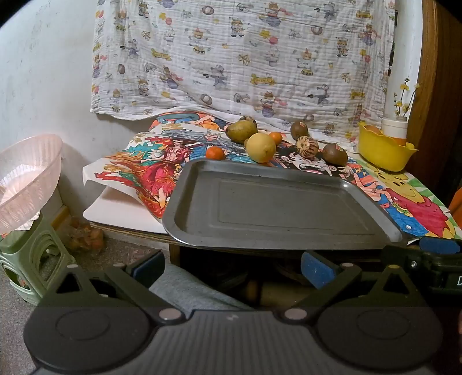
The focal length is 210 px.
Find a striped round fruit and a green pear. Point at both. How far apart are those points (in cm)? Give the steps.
Striped round fruit: pixel (306, 146), depth ≈ 44.7 cm
Green pear: pixel (241, 131), depth ≈ 45.5 cm
Gap in the image plane ≈ 15.0 cm
Depth gap = 45.5 − 44.7 = 0.8 cm
Total distance = √(gap in the image plane² + depth gap²) = √(15.0² + 0.8²) = 15.0 cm
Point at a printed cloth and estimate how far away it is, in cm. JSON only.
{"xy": [239, 58], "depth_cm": 49.8}
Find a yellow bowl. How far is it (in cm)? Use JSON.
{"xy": [385, 151], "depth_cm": 46.8}
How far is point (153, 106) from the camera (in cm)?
59.0
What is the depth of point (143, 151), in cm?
35.5
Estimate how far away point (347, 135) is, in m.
0.62
